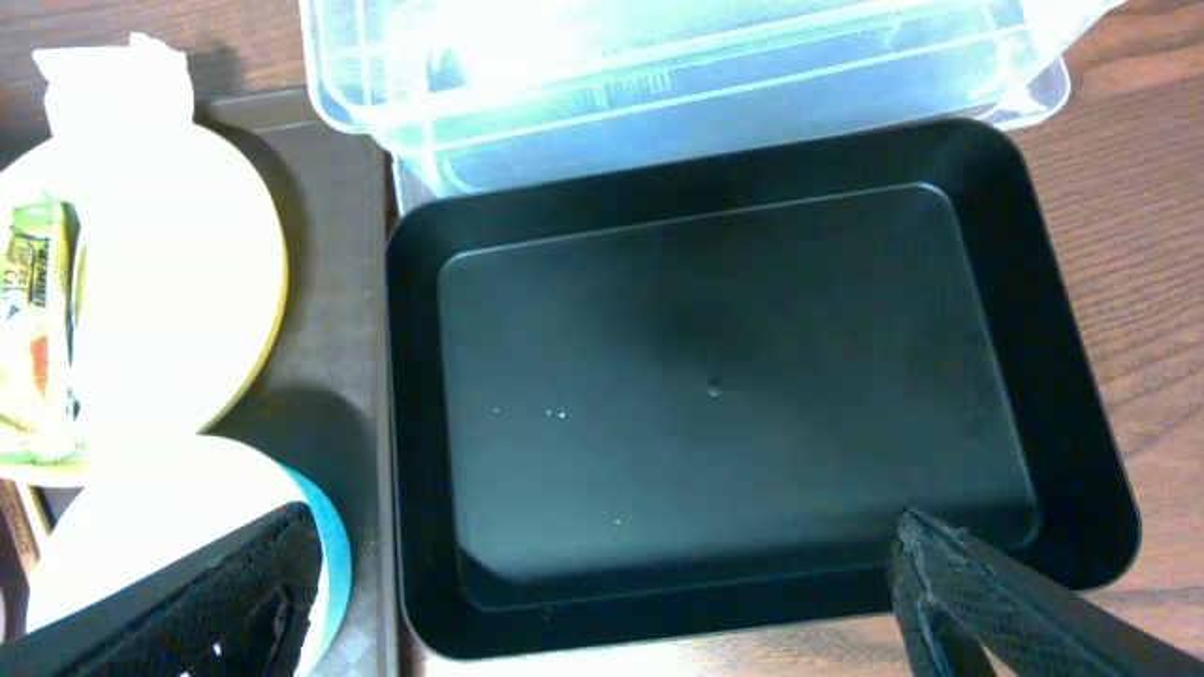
How wide is the black tray seen at (738,348), so I know how far to open the claw?
Options: 4.3 in | 13.1 in | 7.5 in | 23.0 in
=> 7.5 in
How far from the camera would you say the black tray seen at (738,348) is?
Options: 11.0 in | 21.8 in
=> 11.0 in
